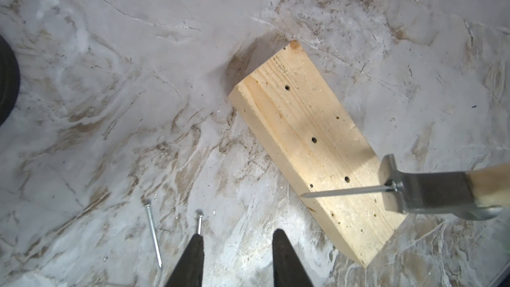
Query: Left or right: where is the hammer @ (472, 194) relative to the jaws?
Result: The answer is right.
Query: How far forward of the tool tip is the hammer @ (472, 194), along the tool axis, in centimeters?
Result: Still 2.8 cm.
